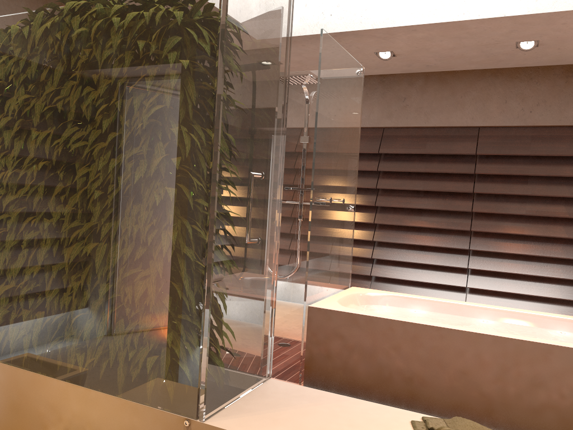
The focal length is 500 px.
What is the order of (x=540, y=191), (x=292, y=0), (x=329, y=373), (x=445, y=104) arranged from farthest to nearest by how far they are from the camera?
(x=445, y=104) → (x=540, y=191) → (x=329, y=373) → (x=292, y=0)

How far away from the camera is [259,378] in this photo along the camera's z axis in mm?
1415

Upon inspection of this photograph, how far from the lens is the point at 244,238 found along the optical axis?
1.28 metres

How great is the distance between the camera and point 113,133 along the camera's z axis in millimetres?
1289

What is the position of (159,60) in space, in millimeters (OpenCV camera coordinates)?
(-312, -380, 1223)

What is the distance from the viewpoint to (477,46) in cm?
408

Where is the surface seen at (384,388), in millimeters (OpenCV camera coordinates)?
(567, 1003, 2865)

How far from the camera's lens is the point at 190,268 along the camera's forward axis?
119 cm

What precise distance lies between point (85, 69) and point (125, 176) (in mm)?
321

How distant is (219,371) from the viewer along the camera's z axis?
122 cm

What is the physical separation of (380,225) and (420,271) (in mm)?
638

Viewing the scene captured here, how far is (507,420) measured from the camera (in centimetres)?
259

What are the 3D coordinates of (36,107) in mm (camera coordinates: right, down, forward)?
(-710, -305, 1410)

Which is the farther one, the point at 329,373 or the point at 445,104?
the point at 445,104

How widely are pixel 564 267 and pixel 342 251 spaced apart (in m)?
2.41

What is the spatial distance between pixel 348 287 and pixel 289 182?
3.23 ft

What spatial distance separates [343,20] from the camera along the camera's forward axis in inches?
154

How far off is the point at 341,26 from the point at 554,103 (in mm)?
2273

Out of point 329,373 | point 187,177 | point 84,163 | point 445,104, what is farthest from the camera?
point 445,104

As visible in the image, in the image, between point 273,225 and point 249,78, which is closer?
point 249,78

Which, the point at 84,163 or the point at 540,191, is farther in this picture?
the point at 540,191

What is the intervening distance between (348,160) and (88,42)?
252 centimetres

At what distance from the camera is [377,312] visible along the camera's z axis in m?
3.38
